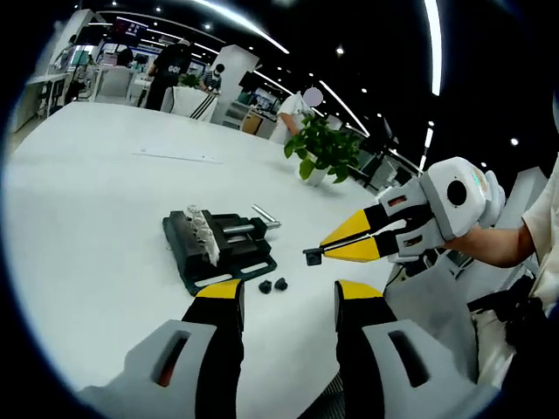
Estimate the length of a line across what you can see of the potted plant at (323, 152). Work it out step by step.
True size: about 28.8 cm
Opposite edges: (297, 134), (347, 170)
Apparent size = sqrt((347 - 297)^2 + (170 - 134)^2) = 62 px
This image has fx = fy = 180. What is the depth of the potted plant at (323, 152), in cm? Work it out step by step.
Depth = focal length * true size / apparent size = 180 * 28.8 / 62 = 83.6 cm
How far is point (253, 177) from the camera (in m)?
0.597
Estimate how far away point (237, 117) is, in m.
3.194
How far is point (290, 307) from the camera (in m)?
0.234
